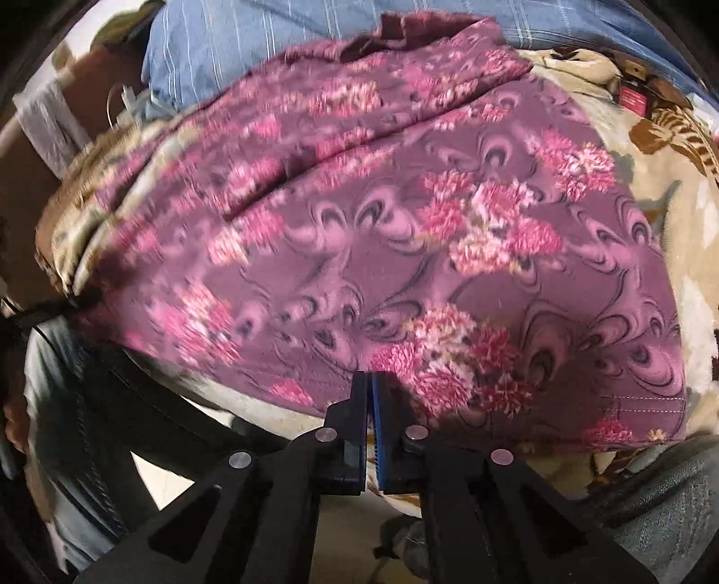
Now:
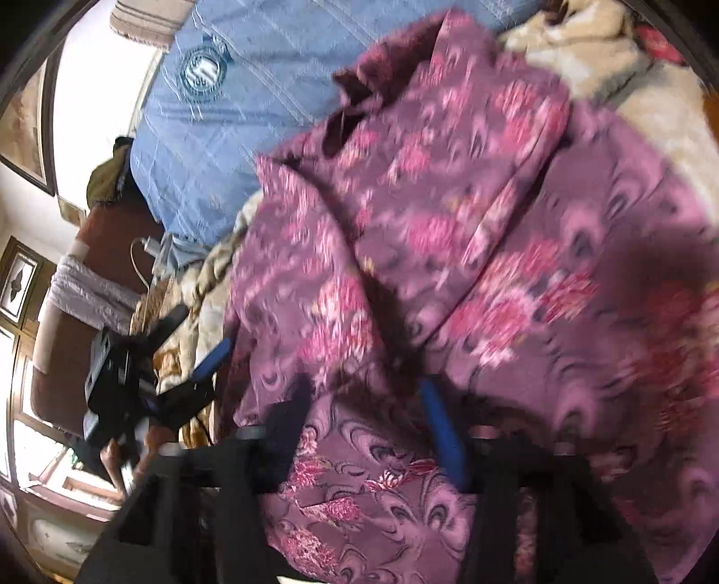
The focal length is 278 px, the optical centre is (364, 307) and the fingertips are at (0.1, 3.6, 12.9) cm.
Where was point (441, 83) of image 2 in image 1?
[454, 47]
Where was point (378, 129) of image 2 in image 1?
[390, 59]
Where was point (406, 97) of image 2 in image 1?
[424, 48]
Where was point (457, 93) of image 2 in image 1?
[462, 54]
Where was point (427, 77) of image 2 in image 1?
[445, 43]
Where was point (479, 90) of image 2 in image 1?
[478, 50]
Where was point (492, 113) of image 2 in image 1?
[479, 59]
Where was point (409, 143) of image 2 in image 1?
[413, 66]
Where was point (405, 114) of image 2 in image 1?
[417, 55]
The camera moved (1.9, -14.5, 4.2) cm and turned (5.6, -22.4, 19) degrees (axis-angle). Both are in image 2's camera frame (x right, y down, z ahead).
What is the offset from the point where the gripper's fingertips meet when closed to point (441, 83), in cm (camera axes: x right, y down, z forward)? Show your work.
In image 1: (454, 47)
Lens distortion: too large to triangulate
Depth by eye ≈ 16.6 cm
Right of the camera ≈ 6.3 cm
Down from the camera ≈ -18.4 cm
From the fingertips = (right, down, depth) − fingertips = (6.3, -18.4, 16.6) − (0.1, 3.6, 12.9) = (6.2, -22.0, 3.7) cm
Between the fingers? no
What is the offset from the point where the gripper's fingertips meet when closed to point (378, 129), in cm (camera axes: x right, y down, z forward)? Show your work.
In image 1: (390, 59)
Lens distortion: too large to triangulate
Depth by eye ≈ 24.2 cm
Right of the camera ≈ 1.4 cm
Down from the camera ≈ -18.3 cm
From the fingertips = (right, down, depth) − fingertips = (1.4, -18.3, 24.2) − (0.1, 3.6, 12.9) = (1.3, -21.9, 11.3) cm
Between the fingers? no
